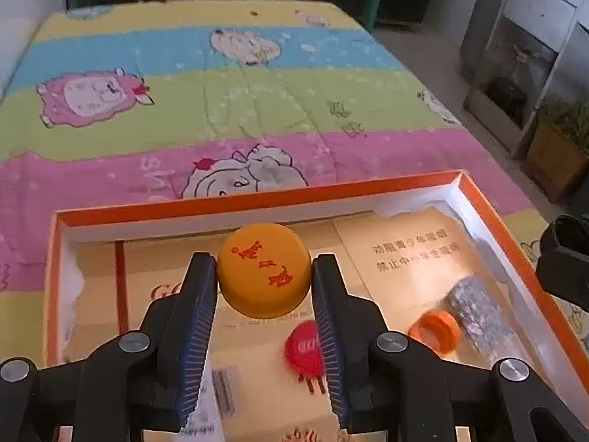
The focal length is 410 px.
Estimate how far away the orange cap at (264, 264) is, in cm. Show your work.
True span: about 3.0 cm
Opposite edges: (264, 223), (264, 318)
Span in pixels = 318 - 223 = 95 px
Distance from the camera = focal length * true span / span in pixels = 410 * 3.0 / 95 = 12.9 cm
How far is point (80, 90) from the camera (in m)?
0.381
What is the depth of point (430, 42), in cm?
206.6
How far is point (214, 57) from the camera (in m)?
0.461
